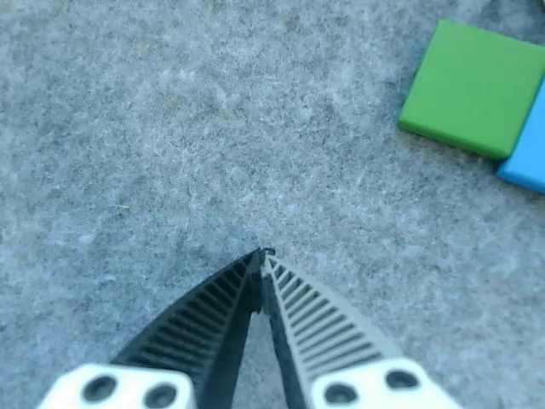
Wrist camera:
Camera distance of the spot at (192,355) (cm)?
approx. 8.5cm
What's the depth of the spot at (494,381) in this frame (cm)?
approx. 12.0cm
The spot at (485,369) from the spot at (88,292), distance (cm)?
approx. 13.7cm
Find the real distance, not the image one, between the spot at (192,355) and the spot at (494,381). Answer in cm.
approx. 9.6cm
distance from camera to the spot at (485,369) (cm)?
approx. 12.1cm
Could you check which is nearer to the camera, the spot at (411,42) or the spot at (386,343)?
the spot at (386,343)
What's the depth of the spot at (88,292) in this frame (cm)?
approx. 14.1cm
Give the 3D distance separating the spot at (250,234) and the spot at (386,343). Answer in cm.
approx. 6.5cm
